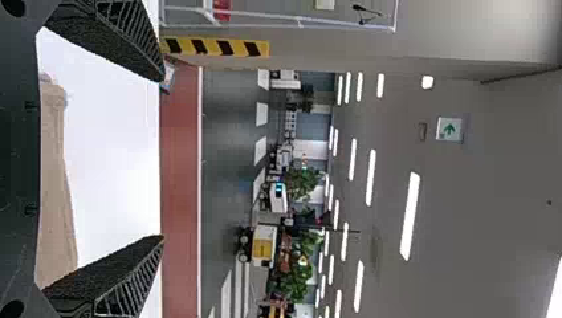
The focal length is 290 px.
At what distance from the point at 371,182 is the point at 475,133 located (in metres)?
3.790

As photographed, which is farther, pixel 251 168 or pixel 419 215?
pixel 251 168

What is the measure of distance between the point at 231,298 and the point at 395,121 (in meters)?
4.313

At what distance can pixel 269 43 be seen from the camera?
1.956 metres

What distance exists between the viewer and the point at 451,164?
3085mm

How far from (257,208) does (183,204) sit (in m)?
4.457

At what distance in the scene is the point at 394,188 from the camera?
16.027ft

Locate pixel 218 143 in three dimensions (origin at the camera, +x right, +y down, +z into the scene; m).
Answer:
(-0.841, -0.187, 3.831)

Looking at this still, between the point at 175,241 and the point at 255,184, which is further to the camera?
the point at 255,184

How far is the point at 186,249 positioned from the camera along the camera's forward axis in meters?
2.974

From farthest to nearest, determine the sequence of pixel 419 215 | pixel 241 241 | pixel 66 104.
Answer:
pixel 241 241, pixel 419 215, pixel 66 104

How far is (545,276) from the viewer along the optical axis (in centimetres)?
185.1

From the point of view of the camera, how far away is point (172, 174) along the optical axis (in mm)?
2520

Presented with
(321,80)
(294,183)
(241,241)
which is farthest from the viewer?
(321,80)

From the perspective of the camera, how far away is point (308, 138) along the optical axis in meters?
14.041

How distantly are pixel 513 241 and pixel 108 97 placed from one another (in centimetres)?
273.3

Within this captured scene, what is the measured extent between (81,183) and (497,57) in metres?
2.322

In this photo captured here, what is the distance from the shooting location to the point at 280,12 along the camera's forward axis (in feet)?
6.298

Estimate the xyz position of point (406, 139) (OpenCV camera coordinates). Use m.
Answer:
(1.957, -0.281, 4.479)

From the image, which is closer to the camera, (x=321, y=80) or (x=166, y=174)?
(x=166, y=174)

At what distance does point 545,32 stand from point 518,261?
1.575 metres

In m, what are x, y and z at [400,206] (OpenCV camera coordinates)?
(1.900, 0.767, 4.539)

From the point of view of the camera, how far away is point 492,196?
2.390 metres
